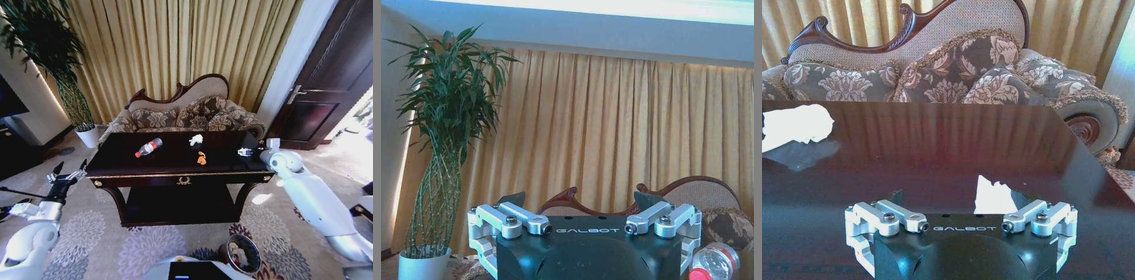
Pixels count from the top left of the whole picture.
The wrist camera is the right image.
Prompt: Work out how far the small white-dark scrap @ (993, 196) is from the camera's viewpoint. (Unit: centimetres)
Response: 27.6 cm.

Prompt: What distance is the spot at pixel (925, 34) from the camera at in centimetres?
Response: 149.0 cm.

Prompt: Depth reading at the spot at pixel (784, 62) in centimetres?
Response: 158.7 cm.

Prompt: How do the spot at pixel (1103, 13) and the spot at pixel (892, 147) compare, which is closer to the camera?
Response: The spot at pixel (892, 147).

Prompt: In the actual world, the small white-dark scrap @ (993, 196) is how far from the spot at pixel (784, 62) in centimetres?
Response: 187.4 cm.

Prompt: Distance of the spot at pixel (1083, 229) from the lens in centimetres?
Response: 24.2 cm.

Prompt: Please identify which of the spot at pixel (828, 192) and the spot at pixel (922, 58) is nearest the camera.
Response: The spot at pixel (828, 192).

